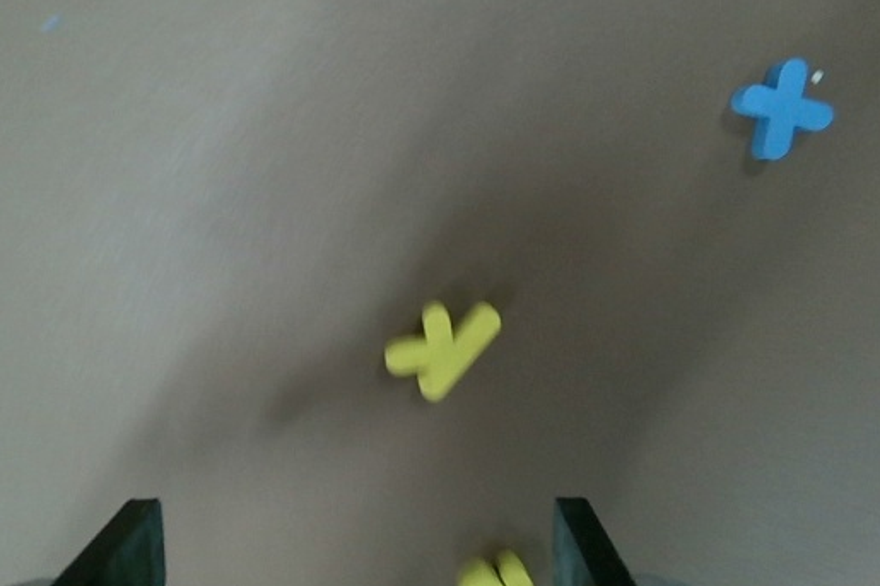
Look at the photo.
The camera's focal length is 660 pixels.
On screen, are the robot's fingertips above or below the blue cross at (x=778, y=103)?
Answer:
The robot's fingertips appear below the blue cross at (x=778, y=103) in the picture.
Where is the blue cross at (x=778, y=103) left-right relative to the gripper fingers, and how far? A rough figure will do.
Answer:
Around 13 cm to the right.
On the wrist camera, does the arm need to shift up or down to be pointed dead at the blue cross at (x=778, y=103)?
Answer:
Up, in the image.
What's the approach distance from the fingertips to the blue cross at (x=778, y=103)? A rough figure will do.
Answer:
Approximately 5 cm.
